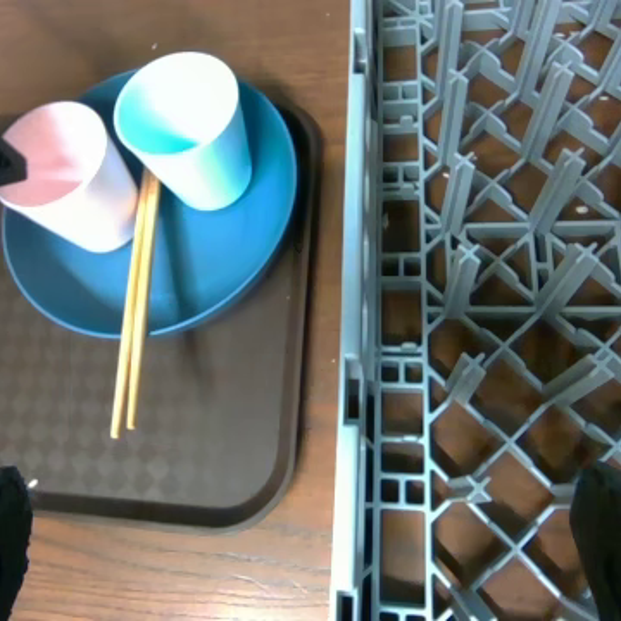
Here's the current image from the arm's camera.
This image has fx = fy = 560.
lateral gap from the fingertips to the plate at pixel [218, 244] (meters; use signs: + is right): -0.05
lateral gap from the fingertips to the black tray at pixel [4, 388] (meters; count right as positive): -0.20
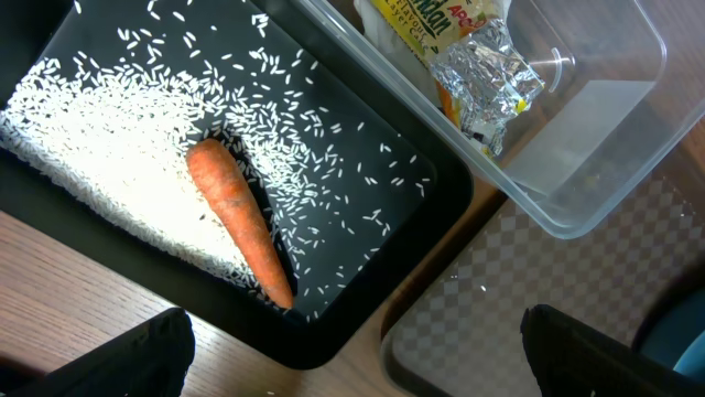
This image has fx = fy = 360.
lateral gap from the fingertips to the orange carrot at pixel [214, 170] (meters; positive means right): -0.09
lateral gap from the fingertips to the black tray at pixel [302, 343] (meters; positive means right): -0.04
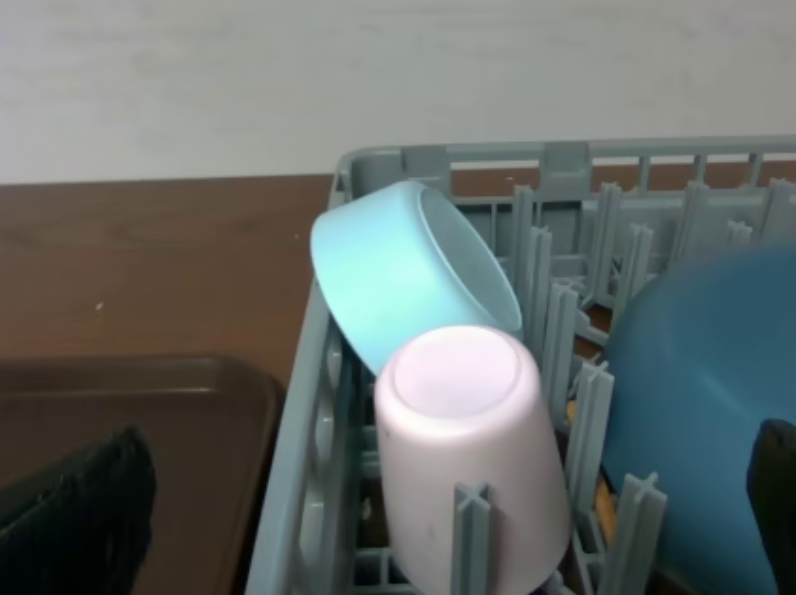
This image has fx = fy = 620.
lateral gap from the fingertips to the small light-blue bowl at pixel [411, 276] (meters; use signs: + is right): -0.01
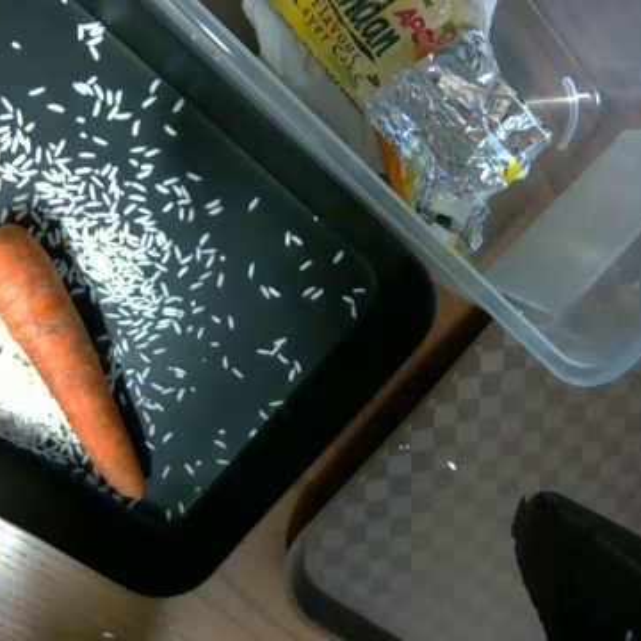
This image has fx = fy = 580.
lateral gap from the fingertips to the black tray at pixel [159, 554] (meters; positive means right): -0.04
